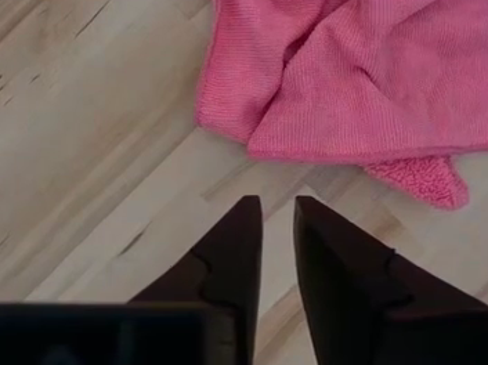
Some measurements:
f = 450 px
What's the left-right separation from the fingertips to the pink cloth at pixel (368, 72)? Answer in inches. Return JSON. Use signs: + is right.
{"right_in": 2.4}
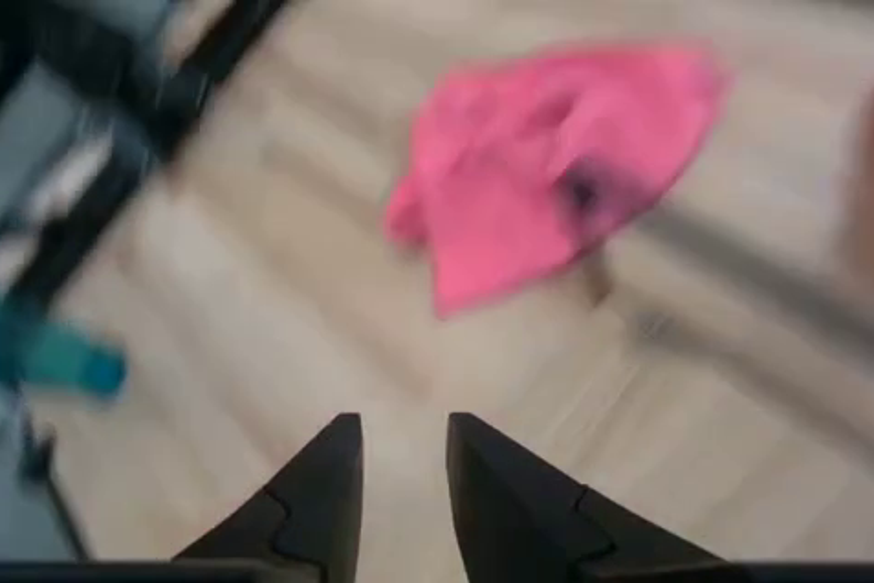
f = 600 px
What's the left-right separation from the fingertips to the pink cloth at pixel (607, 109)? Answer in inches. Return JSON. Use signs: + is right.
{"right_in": 6.7}
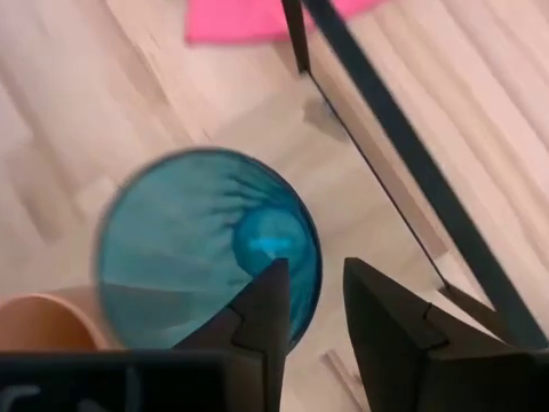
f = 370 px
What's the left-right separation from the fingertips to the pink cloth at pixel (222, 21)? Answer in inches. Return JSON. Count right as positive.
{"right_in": -2.8}
